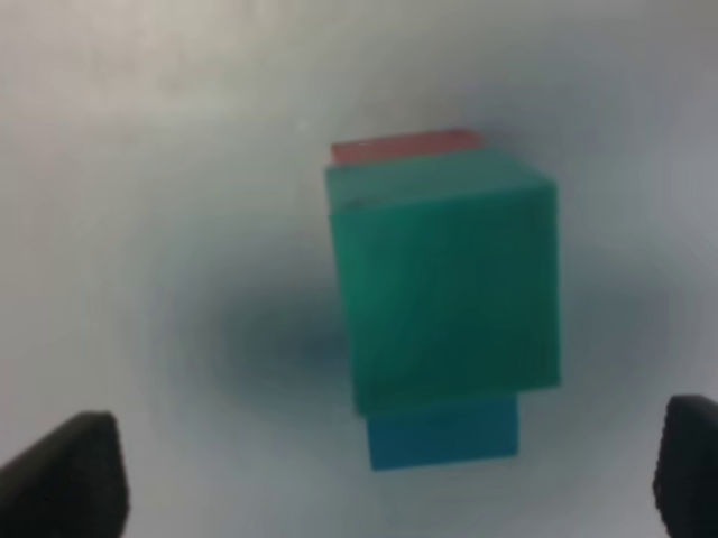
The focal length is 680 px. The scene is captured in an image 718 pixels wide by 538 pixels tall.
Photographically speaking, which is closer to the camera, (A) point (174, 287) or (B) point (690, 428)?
(B) point (690, 428)

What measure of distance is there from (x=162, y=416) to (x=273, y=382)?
0.035 m

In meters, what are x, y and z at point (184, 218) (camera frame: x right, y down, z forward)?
(-0.050, -0.015, 0.193)

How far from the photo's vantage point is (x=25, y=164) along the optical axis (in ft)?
0.598

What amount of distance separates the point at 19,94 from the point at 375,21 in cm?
9.4

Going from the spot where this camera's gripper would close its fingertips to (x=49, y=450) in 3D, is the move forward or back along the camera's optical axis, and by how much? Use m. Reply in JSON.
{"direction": "back", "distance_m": 0.019}

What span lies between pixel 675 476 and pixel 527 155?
0.110 metres

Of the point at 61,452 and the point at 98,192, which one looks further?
the point at 98,192

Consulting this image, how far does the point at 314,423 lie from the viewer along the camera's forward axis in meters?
0.220

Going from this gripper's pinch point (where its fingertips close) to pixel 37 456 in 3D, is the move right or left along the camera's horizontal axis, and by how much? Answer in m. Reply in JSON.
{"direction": "left", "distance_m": 0.049}

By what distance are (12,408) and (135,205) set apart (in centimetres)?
7.3

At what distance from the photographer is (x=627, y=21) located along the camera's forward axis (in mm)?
191

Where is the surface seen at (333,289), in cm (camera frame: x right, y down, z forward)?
(-0.8, 0.6, 20.5)

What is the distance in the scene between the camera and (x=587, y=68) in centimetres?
19.4

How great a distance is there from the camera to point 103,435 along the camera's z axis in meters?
0.111

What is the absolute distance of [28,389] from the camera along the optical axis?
0.203m

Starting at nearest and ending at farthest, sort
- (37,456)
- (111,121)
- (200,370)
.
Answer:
(37,456) < (111,121) < (200,370)

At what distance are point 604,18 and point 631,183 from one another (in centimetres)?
4.9

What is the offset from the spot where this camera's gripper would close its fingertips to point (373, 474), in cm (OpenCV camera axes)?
(0.1, 3.8, 10.8)

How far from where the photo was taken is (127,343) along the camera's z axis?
203 mm

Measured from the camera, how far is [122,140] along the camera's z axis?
18.4cm

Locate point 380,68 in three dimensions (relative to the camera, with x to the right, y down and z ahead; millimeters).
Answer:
(5, -55, 187)

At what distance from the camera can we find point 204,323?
0.204 meters

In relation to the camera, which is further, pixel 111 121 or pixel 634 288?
pixel 634 288

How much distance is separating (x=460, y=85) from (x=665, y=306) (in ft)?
0.328

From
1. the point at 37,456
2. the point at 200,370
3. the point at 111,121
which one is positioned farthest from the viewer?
the point at 200,370

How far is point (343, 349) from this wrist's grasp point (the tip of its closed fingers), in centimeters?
9.3
